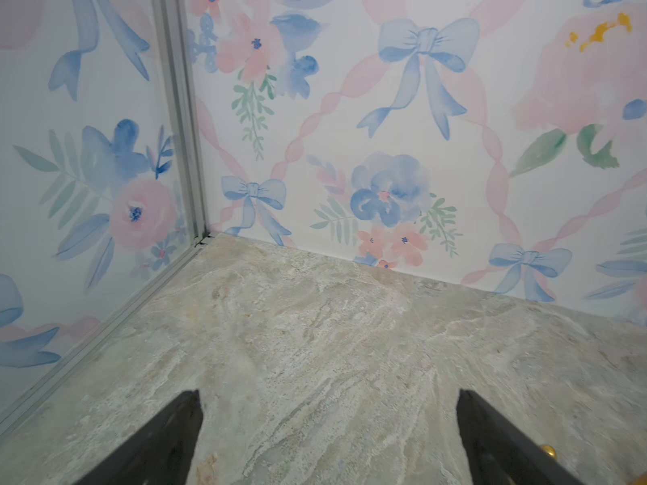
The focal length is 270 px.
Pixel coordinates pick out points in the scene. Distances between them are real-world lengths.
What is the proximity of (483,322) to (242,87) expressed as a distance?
0.576 metres

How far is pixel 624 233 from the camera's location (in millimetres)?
470

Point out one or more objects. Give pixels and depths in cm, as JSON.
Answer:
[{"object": "marble tabletop", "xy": [325, 319], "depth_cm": 43.6}]

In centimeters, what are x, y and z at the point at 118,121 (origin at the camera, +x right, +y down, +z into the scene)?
(-29.6, -16.4, 40.4)

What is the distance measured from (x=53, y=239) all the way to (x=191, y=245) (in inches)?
10.73

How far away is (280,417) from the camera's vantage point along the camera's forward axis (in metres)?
0.310

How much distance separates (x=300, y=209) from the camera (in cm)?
57.8

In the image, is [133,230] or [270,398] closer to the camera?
[270,398]

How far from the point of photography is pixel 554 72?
0.391m

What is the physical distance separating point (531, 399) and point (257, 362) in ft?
1.230

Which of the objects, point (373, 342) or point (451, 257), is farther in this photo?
point (451, 257)

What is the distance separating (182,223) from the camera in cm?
57.7

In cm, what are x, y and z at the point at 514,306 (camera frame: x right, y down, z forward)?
(37.1, 11.8, 51.6)

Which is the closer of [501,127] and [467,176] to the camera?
[501,127]

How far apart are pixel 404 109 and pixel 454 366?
0.386 metres

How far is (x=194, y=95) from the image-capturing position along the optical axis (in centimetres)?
51.2

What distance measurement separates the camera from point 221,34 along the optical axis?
18.00 inches

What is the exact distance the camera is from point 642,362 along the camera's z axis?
0.436 metres
